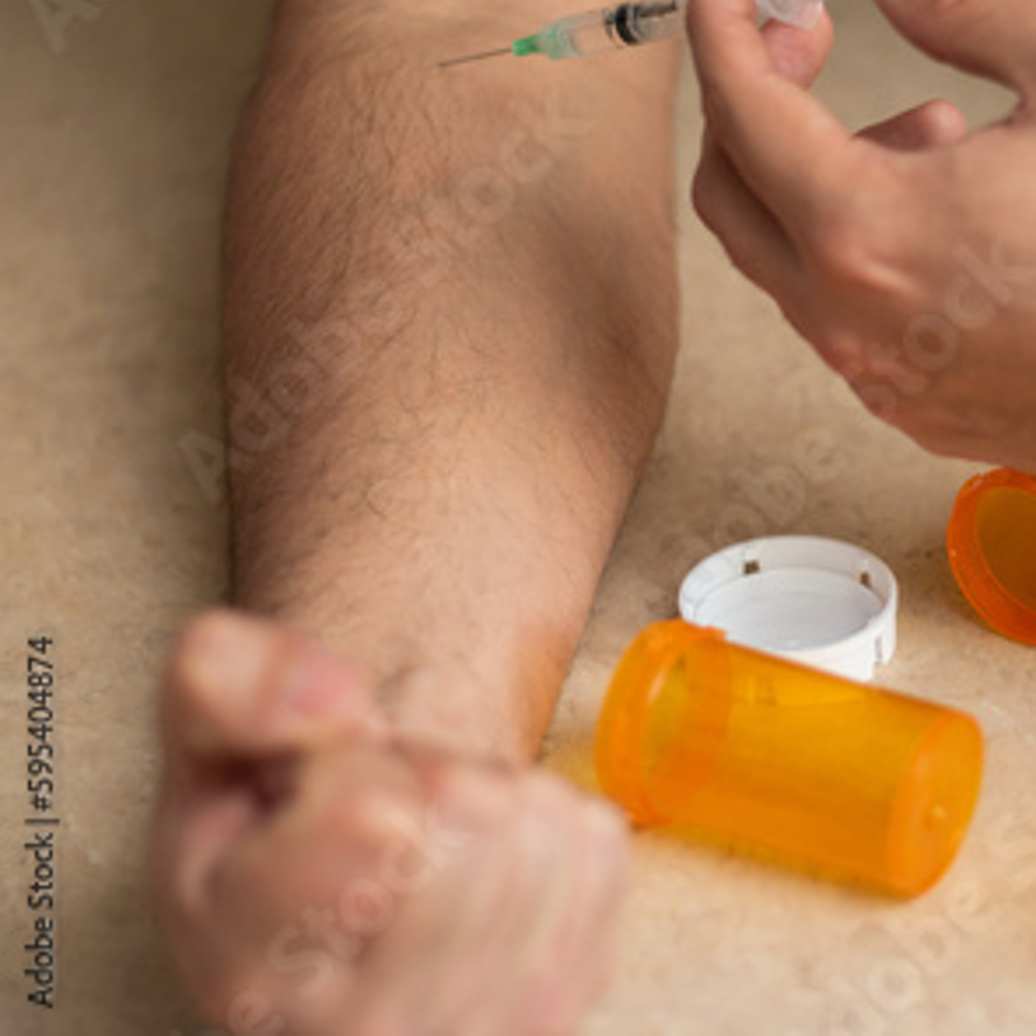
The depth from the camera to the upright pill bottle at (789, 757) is six hundred thirty-seven millimetres.
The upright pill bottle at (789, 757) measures thirty-seven millimetres across.
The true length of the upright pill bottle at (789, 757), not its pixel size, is seventy-six millimetres.
